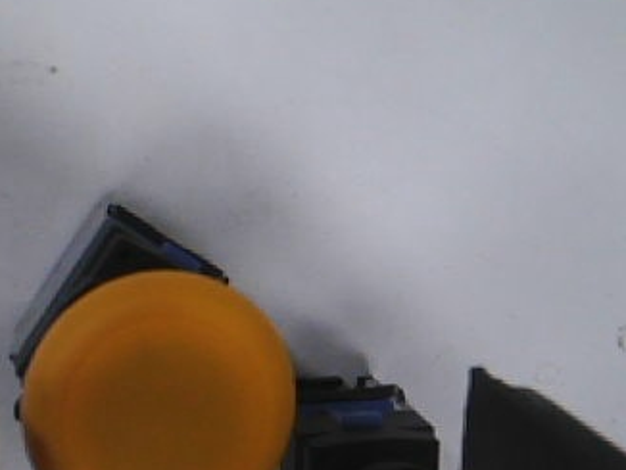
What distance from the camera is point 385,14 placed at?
0.699ft

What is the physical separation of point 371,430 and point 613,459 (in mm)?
95

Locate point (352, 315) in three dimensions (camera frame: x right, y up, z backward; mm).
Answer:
(9, -19, -220)

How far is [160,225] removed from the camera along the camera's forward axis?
8.03 inches

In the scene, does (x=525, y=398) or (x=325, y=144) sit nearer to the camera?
(x=525, y=398)

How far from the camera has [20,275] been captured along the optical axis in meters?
0.196

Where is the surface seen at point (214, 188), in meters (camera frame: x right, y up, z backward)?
(-0.022, 0.010, -0.206)

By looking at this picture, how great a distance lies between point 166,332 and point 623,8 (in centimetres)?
15.3

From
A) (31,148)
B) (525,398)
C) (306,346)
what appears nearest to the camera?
(525,398)

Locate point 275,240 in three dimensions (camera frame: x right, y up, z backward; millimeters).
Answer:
(-8, -1, -212)

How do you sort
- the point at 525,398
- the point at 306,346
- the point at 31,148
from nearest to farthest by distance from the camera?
the point at 525,398, the point at 31,148, the point at 306,346

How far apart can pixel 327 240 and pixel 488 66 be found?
0.055 meters

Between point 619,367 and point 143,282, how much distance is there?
152mm

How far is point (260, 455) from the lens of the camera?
0.136m

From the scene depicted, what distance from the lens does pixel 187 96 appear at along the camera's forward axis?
0.664ft

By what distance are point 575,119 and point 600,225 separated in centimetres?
2.7

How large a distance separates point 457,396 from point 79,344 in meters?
0.126

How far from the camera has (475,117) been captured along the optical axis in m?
0.223

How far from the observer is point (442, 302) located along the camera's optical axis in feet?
0.743

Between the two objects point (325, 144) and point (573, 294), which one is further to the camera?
point (573, 294)

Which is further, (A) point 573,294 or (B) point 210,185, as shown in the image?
(A) point 573,294

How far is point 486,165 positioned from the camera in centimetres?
22.5

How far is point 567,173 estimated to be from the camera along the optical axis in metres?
0.232
